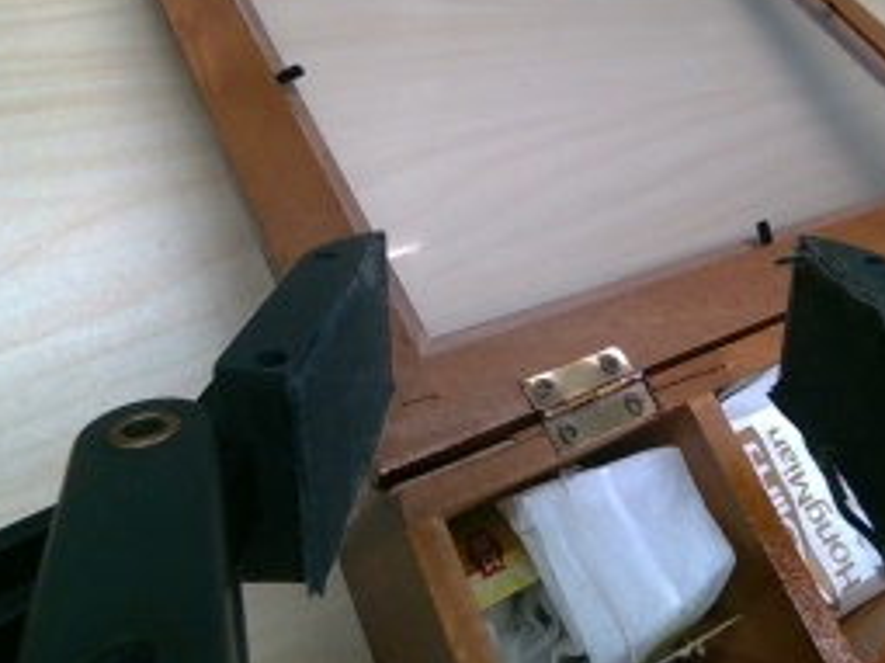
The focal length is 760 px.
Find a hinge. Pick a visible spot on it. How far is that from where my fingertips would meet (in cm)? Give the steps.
Where the fingertips would meet: pixel (591, 303), depth ≈ 11.4 cm
Hinge: pixel (591, 397), depth ≈ 14.2 cm
Ahead = object depth - fingertip depth = 14.2 - 11.4 = 2.8 cm
Right of the fingertips ≈ 0.3 cm
Down from the fingertips ≈ 2.0 cm
Straight-line distance = √(ahead² + right² + down²) = √(2.8² + 0.3² + 2.0²) = 3.5 cm
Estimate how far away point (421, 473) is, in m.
0.128
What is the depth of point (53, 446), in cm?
14.8
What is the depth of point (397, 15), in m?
0.242
